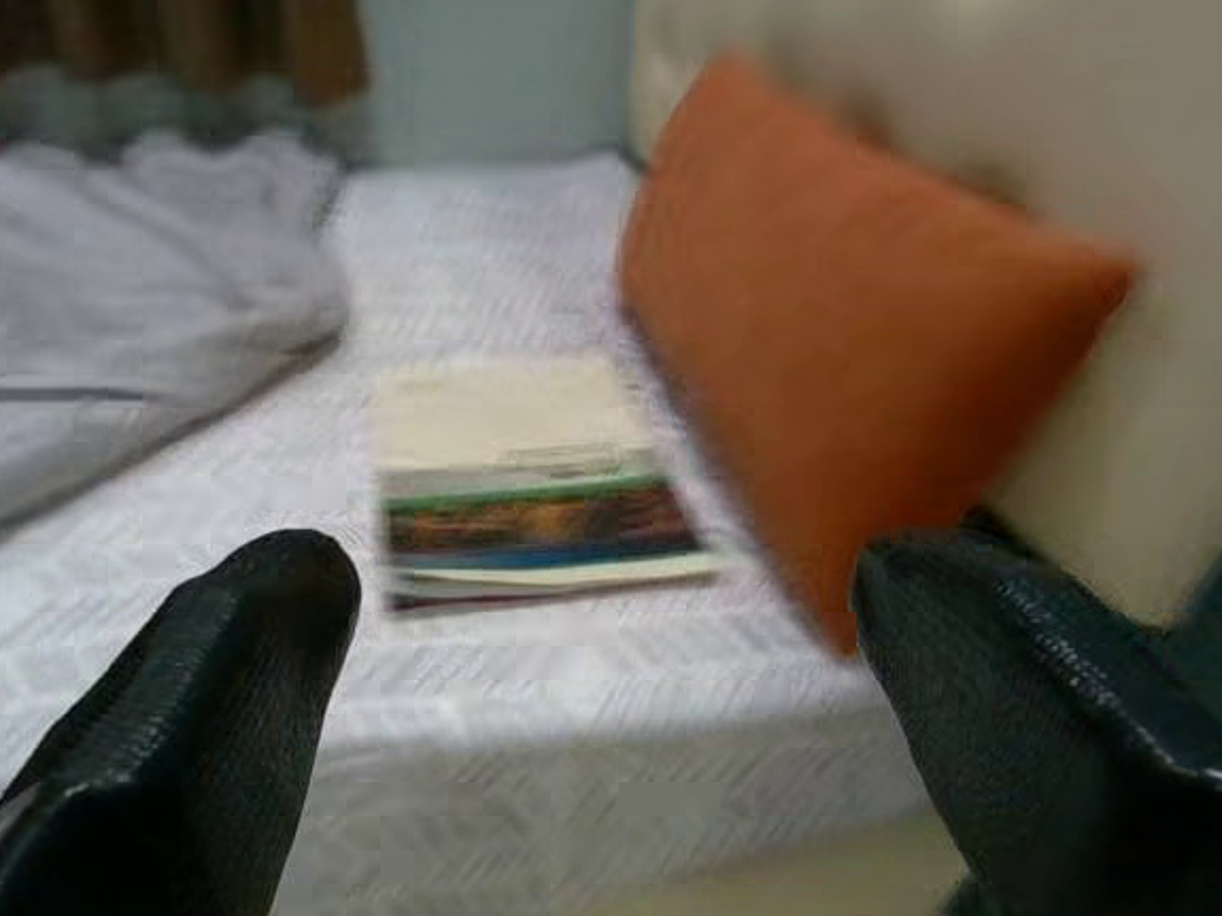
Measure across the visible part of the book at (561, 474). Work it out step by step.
True size ≈ 19.7 cm
Opposite edges: (382, 491), (659, 466)
Size in the image = sqrt((659 - 382)^2 + (491 - 466)^2) = 278 px
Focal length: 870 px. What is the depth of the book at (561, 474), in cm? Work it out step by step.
Distance from the camera = focal length * true size / size in the image = 870 * 19.7 / 278 = 61.7 cm
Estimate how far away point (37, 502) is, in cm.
54.4
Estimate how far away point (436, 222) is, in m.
0.994
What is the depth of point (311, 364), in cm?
73.6
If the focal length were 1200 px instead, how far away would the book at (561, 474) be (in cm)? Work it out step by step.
Distance from the camera = focal length * true size / size in the image = 1200 * 19.7 / 278 = 85.0 cm
